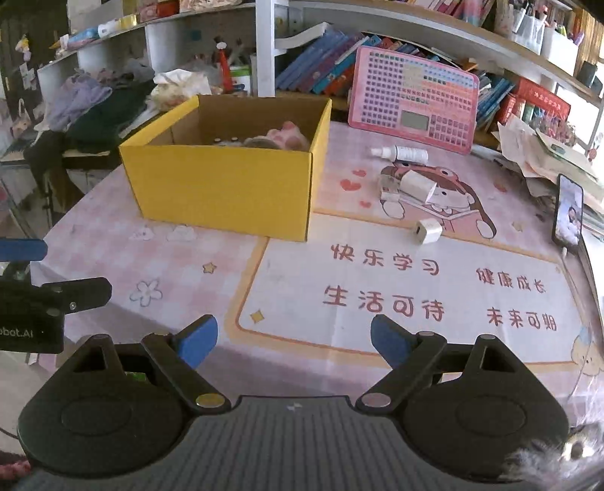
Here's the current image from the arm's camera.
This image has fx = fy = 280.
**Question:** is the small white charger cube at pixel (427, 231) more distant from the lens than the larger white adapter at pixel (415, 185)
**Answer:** nope

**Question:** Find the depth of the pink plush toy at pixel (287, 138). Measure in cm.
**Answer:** 38.8 centimeters

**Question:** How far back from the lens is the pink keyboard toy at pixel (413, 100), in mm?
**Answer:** 554 millimeters

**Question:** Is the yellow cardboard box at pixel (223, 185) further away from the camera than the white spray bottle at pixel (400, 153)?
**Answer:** nope

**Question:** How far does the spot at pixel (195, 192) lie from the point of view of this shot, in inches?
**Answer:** 12.4 inches

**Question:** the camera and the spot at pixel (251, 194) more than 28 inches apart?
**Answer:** nope

